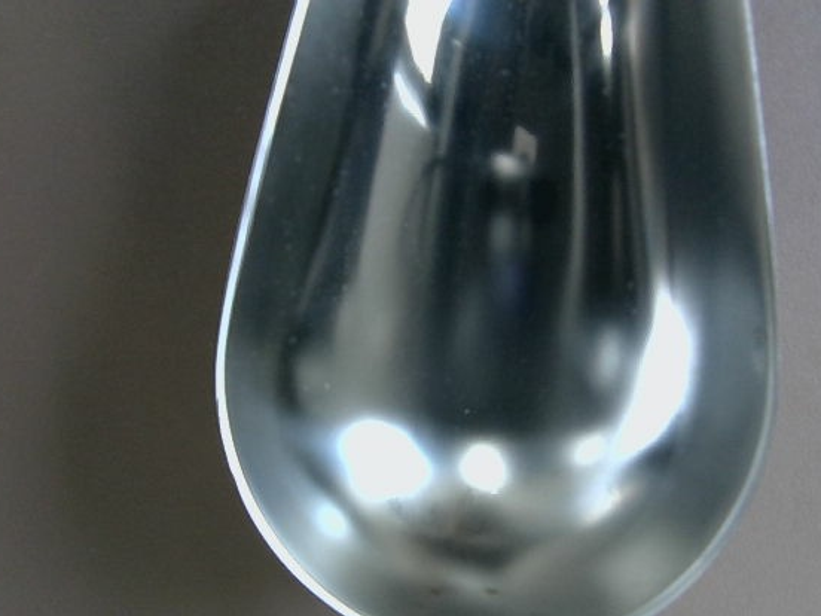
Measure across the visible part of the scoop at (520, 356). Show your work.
Physical span ≈ 10.9 cm
Edges: (219, 356), (774, 356)
Span in the image = 774 - 219 = 555 px
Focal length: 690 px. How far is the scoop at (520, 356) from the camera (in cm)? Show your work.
Depth = focal length * physical span / span in the image = 690 * 10.9 / 555 = 13.6 cm
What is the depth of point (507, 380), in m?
0.14
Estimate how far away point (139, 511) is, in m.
0.17
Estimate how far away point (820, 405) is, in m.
0.17
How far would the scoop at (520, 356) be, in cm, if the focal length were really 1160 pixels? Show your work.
Depth = focal length * physical span / span in the image = 1160 * 10.9 / 555 = 22.8 cm
